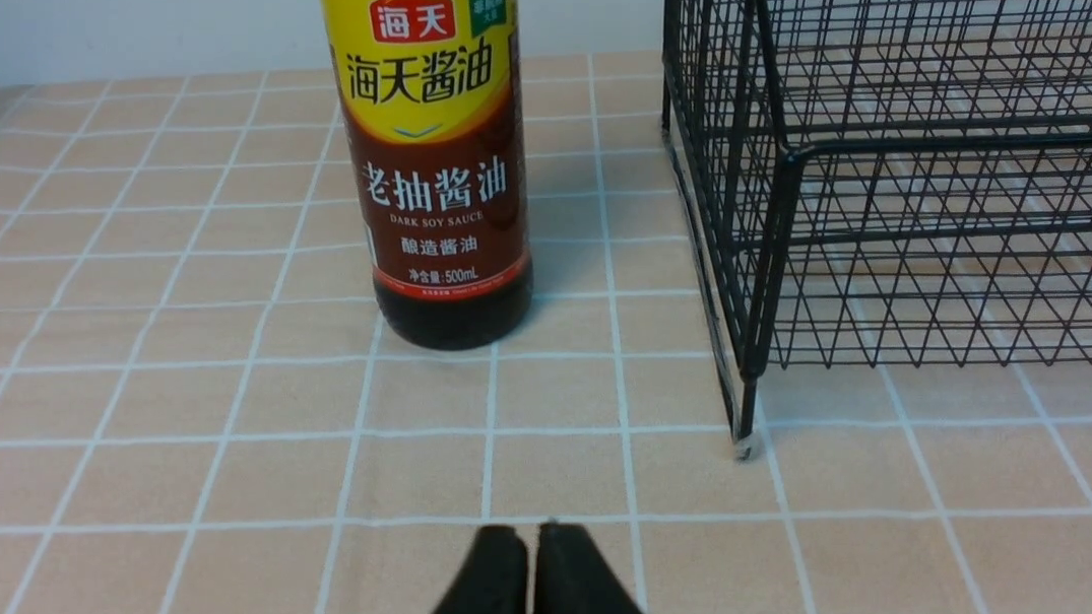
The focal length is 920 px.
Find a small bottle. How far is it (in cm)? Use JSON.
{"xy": [424, 39], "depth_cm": 28.1}
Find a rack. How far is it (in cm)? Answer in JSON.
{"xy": [911, 91], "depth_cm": 49.3}
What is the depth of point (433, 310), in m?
0.352
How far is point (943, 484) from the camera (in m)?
0.307
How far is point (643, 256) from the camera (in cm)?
40.8
